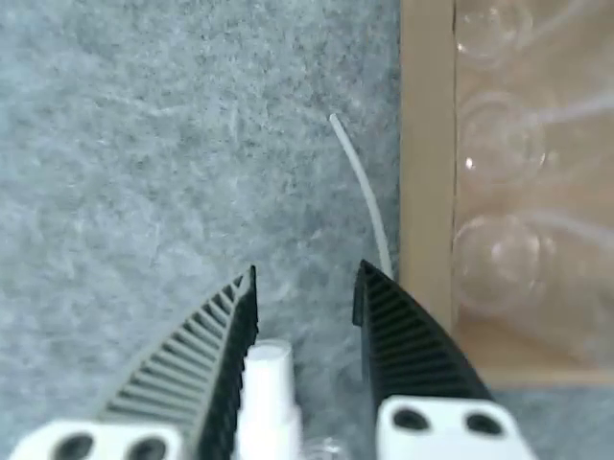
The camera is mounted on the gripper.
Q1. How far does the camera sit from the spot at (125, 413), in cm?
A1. Depth: 8.0 centimeters.

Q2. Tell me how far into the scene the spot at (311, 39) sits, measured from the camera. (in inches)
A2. It's 7.0 inches away.

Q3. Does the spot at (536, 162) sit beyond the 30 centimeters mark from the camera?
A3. no

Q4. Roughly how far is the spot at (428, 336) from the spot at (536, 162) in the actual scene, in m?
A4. ~0.115 meters

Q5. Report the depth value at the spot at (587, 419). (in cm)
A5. About 17.6 centimeters.

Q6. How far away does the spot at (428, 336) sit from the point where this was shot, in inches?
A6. Depth: 4.0 inches.

